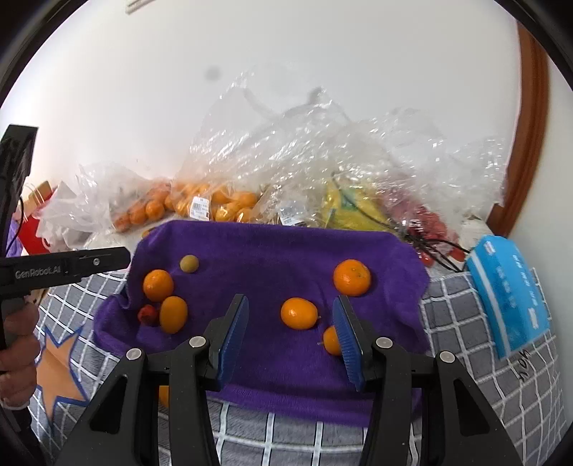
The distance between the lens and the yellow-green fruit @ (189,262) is 26.5 centimeters.
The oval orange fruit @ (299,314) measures 3.6 centimeters across.
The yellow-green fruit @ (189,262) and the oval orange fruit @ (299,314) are 15.8 centimeters apart.
